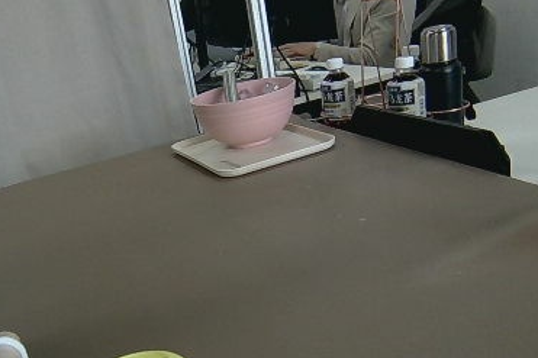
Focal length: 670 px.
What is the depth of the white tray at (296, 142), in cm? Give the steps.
Actual size ≈ 25.3 cm
Edge pixels: (190, 159), (334, 140)
Apparent size = sqrt((334 - 190)^2 + (159 - 140)^2) = 145 px
Depth = focal length * actual size / apparent size = 670 * 25.3 / 145 = 116.9 cm
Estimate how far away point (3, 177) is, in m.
1.893
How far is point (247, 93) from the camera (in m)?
1.316
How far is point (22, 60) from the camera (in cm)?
182.1
